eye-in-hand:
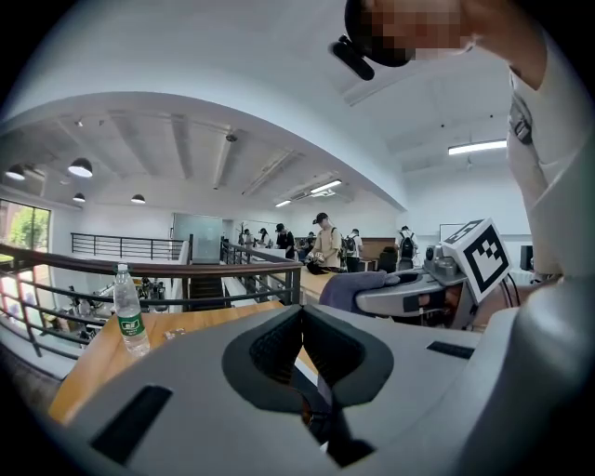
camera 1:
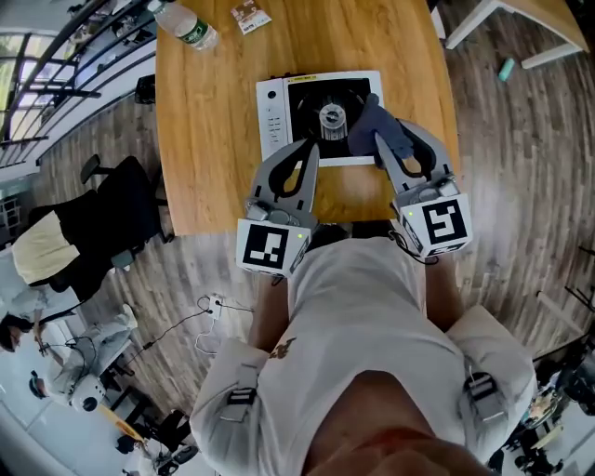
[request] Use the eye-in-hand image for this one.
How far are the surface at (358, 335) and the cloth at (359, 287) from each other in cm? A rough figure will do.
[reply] 11
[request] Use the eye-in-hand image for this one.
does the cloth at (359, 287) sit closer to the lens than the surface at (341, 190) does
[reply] Yes
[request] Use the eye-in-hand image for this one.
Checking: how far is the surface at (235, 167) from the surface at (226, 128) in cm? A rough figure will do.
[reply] 206
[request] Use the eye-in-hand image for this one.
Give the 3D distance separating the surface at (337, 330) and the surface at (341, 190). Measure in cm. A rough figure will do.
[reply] 473
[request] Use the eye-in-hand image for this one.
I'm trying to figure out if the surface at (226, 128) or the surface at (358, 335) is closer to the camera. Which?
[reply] surface at (358, 335)
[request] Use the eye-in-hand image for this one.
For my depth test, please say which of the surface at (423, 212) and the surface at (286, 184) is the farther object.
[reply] surface at (286, 184)
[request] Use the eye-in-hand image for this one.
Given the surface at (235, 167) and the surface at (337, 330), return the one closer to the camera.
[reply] surface at (337, 330)
